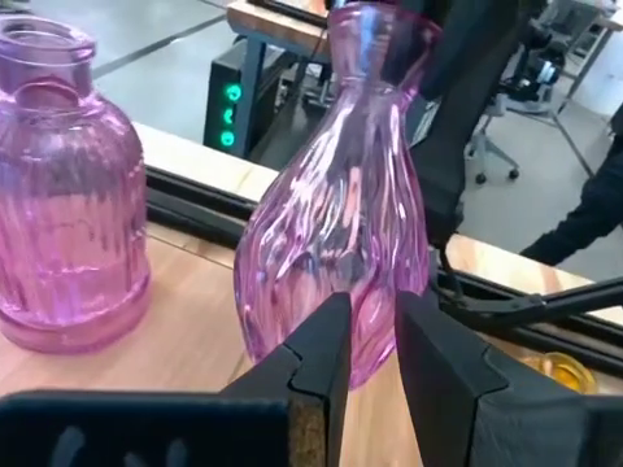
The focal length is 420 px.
Question: Suppose the ribbed pink vase seen at (44, 149) gets towed away from the tall pink vase seen at (335, 234). Which side of the ribbed pink vase seen at (44, 149) is at the back, left or right?
Answer: right

Question: If I drag the ribbed pink vase seen at (44, 149) straight toward the tall pink vase seen at (335, 234), which way does it move in the image, right or left?
Answer: right

